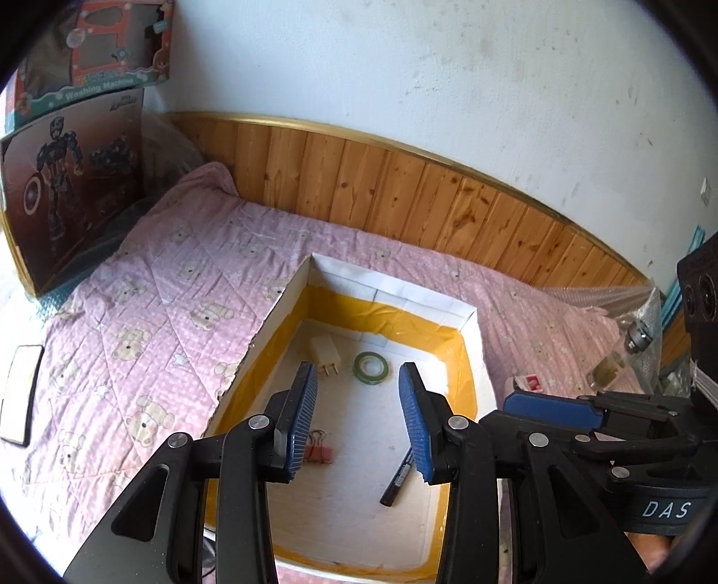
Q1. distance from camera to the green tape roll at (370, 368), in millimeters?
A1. Depth: 365 mm.

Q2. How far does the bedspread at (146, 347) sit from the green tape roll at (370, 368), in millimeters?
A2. Close to 315 mm.

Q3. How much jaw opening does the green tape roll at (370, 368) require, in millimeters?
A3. It's about 49 mm across.

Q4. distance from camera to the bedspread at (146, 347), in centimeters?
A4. Maybe 29.5 cm.

